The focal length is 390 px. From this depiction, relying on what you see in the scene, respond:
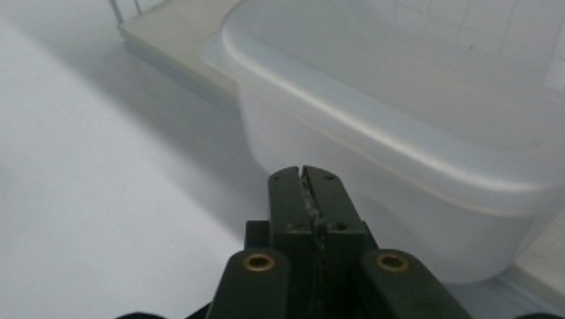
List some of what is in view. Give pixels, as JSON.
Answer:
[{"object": "translucent white lidded plastic container", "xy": [463, 115]}]

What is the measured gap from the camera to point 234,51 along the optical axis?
5.41 inches

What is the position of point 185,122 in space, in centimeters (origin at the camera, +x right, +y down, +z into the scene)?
(-5.7, -2.1, 22.7)

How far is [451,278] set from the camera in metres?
0.15

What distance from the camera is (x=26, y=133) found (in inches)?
9.10

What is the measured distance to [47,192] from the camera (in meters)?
0.20

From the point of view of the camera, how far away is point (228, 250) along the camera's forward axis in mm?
172

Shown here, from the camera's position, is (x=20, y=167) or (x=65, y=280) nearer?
(x=65, y=280)

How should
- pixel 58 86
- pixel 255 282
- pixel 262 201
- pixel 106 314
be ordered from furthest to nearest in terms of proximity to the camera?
1. pixel 58 86
2. pixel 262 201
3. pixel 106 314
4. pixel 255 282

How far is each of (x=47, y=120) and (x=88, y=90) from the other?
0.03 meters

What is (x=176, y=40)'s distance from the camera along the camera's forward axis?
0.846 feet

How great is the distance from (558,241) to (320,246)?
12.5 cm

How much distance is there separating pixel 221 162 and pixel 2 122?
150 mm

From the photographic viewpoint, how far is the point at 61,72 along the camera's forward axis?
0.27 metres

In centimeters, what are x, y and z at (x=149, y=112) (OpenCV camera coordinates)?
(-8.1, -2.9, 23.5)

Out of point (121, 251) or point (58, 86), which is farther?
point (58, 86)

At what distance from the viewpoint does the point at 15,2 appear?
0.34 metres

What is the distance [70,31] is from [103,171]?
15.9 cm
